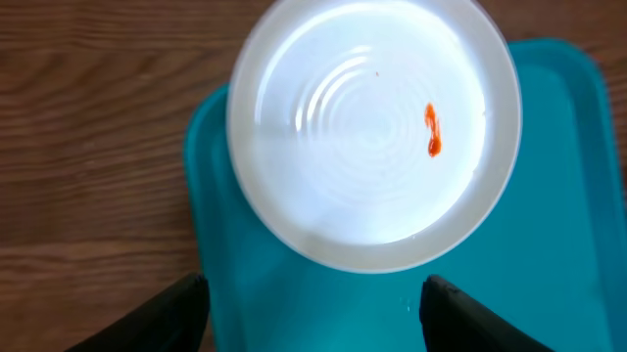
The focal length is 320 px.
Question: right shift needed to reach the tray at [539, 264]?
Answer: yes

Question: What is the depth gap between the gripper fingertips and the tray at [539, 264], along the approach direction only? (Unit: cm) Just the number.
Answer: 11.7

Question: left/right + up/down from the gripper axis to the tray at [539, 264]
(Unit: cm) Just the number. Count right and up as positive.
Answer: [17.3, -9.4]

